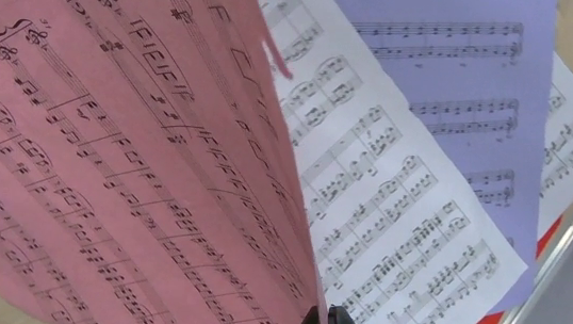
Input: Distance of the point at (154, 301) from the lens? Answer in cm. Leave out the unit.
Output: 28.2
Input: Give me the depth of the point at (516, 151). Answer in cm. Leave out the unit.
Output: 32.9
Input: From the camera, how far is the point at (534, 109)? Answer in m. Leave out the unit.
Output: 0.326
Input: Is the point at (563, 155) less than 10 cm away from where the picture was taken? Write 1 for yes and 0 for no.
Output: 0
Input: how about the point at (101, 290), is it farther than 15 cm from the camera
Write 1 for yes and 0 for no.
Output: 1
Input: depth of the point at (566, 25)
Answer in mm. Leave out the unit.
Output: 329
